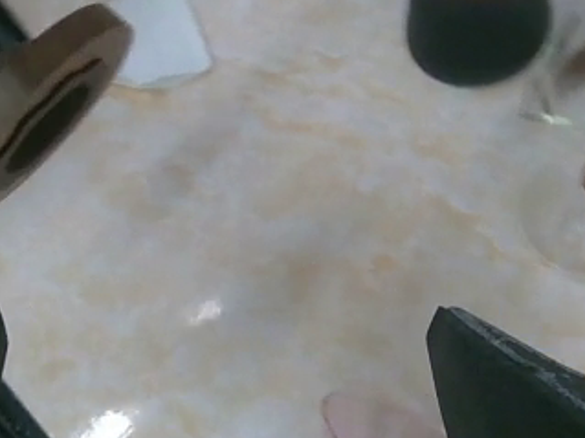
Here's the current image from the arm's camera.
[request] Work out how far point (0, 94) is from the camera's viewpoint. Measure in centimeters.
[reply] 21.7
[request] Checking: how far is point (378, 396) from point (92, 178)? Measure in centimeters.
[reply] 25.2
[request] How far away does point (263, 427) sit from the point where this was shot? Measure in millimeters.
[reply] 397
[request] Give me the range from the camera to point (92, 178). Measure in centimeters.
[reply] 50.2
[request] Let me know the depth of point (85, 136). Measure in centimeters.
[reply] 52.1
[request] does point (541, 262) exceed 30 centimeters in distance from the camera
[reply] yes
